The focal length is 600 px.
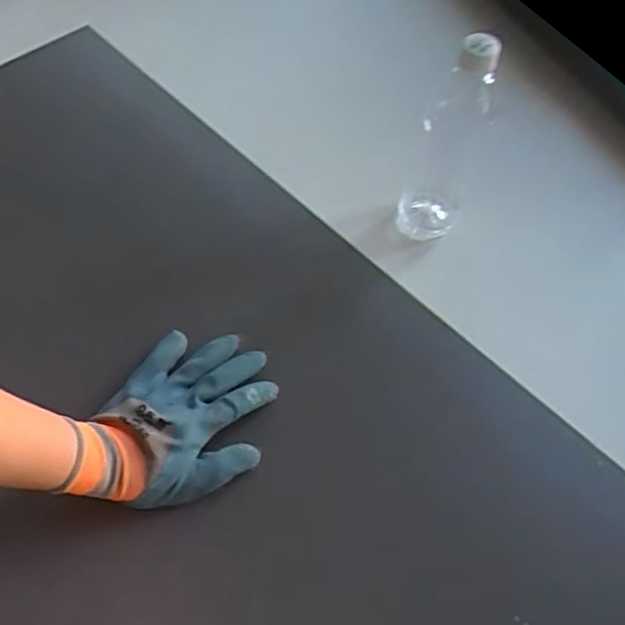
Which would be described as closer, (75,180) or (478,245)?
(478,245)

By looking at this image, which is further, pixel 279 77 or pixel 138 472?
pixel 279 77

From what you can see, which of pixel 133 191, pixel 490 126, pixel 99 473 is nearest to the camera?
pixel 99 473

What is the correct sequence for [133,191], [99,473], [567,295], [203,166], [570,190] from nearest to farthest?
1. [99,473]
2. [570,190]
3. [567,295]
4. [203,166]
5. [133,191]

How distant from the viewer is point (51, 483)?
1.392ft

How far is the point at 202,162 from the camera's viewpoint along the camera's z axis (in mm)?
834

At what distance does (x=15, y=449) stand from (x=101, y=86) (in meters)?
0.653

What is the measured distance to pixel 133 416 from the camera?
1.645ft

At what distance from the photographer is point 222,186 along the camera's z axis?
2.658 ft

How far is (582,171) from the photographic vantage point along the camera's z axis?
0.634 meters

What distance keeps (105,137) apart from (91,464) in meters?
0.675

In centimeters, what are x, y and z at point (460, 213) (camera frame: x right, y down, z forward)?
(16.4, -10.9, 66.0)

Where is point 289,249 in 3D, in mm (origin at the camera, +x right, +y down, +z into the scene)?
(-30, -81, 761)

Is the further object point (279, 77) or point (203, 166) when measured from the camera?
point (203, 166)

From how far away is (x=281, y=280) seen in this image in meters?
0.789

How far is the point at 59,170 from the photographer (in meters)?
1.061

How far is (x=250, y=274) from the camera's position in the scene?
0.815 metres

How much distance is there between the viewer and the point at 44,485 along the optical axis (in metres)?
0.422

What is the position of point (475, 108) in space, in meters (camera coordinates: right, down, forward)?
(0.150, -0.188, 0.551)

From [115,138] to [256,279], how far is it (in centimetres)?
36.5

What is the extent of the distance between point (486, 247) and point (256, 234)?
292mm

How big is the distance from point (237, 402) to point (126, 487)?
0.112 metres

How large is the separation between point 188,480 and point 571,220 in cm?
49.5
